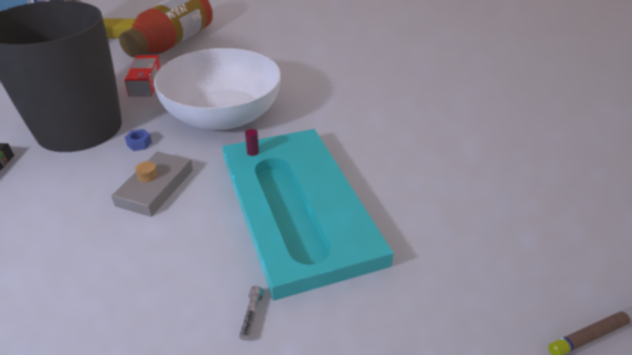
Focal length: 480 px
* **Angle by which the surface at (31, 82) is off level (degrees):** 87
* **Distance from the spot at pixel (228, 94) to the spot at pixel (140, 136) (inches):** 4.1
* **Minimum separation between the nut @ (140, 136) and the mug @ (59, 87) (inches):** 0.7
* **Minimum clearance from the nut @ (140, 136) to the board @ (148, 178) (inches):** 0.9
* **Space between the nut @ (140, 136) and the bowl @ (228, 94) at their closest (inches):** 1.0
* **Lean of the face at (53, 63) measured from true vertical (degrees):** 2
